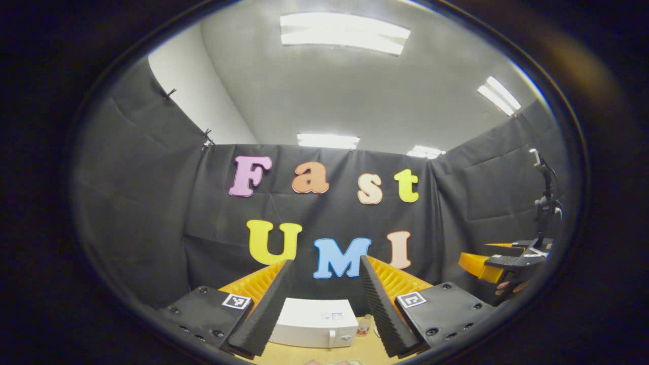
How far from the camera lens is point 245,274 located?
0.793m

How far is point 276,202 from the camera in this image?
3.370 feet

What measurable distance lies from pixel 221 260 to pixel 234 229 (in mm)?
268

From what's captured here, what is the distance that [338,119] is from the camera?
8.366 feet

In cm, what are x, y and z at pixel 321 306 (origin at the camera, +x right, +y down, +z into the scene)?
(-1.9, 71.9, 61.2)

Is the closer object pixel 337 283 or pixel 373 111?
pixel 337 283

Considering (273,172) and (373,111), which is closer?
(273,172)

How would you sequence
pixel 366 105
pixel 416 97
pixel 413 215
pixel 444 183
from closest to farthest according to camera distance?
pixel 444 183 < pixel 413 215 < pixel 416 97 < pixel 366 105

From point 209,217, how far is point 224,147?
65.0cm

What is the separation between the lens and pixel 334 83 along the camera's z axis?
5.837 ft

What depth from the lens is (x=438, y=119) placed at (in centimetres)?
194.1

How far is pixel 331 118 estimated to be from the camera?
253.3 cm

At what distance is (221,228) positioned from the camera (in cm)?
86.9

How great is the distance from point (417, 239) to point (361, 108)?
2.169 m

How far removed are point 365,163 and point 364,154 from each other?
96mm

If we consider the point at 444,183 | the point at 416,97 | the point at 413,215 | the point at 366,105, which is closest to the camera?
the point at 444,183

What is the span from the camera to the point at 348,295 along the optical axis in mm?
841

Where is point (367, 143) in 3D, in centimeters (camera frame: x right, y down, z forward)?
(86.2, -96.5, 315.3)

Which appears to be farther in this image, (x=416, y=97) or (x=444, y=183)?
(x=416, y=97)

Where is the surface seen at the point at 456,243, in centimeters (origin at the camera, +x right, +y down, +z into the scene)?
(89.6, 45.4, 76.0)

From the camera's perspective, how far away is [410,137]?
264.6 cm

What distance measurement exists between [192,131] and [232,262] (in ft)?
3.722

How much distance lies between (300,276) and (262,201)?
0.612 m
